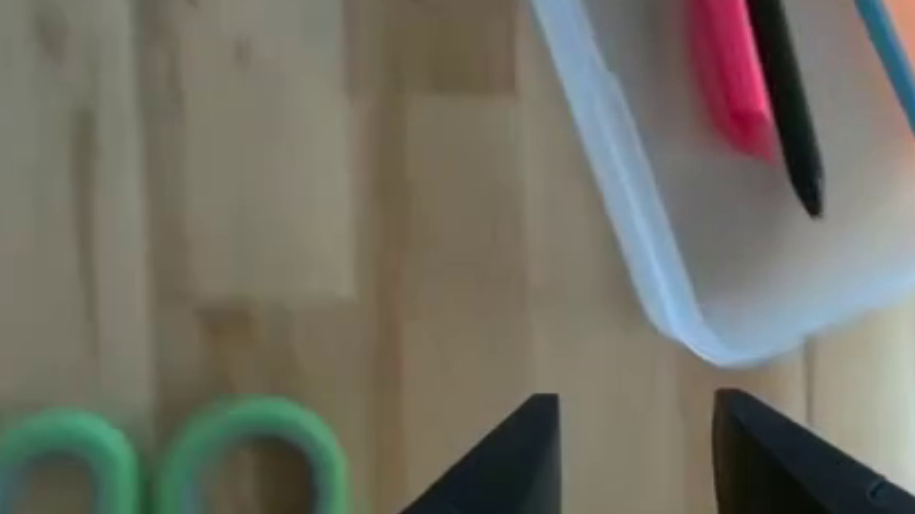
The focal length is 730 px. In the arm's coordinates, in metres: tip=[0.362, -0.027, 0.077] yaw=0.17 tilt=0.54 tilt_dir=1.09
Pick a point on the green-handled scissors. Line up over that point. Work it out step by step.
Green-handled scissors: pixel (61, 432)
Where the gripper would land: (497, 391)
Error right in the picture ≈ -0.093 m
Error up in the picture ≈ -0.006 m
Picture right, in the arm's axes = (cos(yaw), sin(yaw)) = (cos(0.17), sin(0.17)) = (0.986, 0.169)
Picture up, in the arm's axes = (-sin(yaw), cos(yaw)) = (-0.169, 0.986)
Move = error right × picture right + error up × picture up = -0.093 × (0.986, 0.169) + (-0.006) × (-0.169, 0.986) = (-0.091, -0.022) m
New position = tip + move = (0.362, -0.027) + (-0.091, -0.022) = (0.271, -0.049) m
Distance to move = √((-0.091)² + (-0.022)²) = 0.094 m
Already lined up (within 0.02 m)? 0.094 ≥ 0.02, so no
